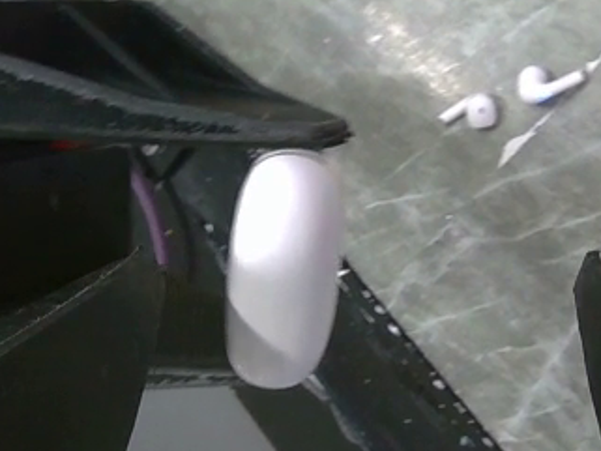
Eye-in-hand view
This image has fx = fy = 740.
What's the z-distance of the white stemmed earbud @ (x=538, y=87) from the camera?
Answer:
35.4 cm
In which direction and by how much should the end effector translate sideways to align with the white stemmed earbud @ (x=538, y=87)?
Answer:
7.4 cm right
